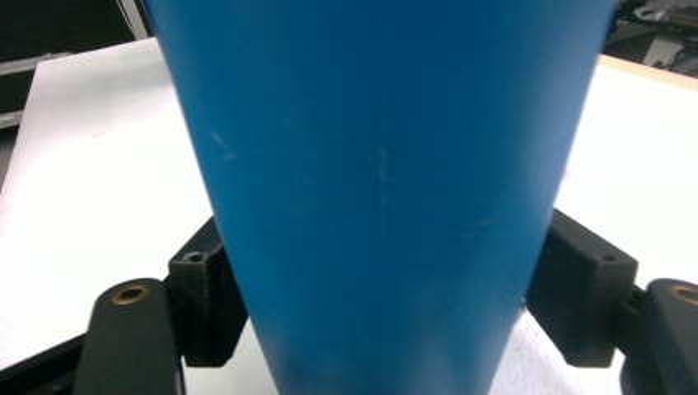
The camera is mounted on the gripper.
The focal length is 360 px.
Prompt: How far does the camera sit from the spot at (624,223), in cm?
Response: Around 19 centimetres

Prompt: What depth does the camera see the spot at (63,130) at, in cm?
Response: Around 31 centimetres

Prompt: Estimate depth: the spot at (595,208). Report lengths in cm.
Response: Around 20 centimetres

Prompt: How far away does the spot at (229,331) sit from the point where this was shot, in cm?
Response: Around 8 centimetres

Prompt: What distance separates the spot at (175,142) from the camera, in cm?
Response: Around 28 centimetres

